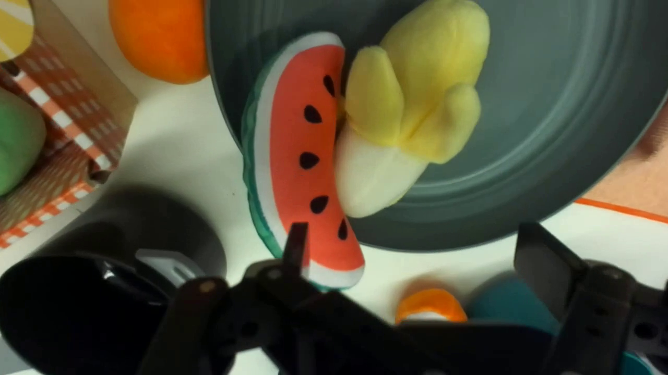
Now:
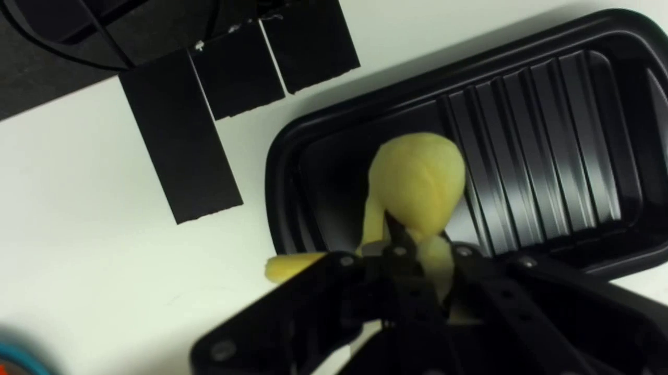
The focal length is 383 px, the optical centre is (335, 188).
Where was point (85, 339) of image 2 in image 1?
out of view
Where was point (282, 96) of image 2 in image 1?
out of view
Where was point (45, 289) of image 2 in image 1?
out of view
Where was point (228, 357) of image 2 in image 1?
on the gripper
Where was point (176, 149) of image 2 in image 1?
out of view
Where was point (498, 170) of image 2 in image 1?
out of view
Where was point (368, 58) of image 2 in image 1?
out of view
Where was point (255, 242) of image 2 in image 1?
out of view
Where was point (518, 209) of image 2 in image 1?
out of view
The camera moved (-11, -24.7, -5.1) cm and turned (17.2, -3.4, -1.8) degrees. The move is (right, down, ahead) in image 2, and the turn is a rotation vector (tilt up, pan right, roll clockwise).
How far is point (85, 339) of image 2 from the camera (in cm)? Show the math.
Same point in image 1: out of view, so can't triangulate
Estimated depth ≈ 28.9 cm
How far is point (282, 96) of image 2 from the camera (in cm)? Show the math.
Same point in image 1: out of view, so can't triangulate
Estimated depth ≈ 24.9 cm
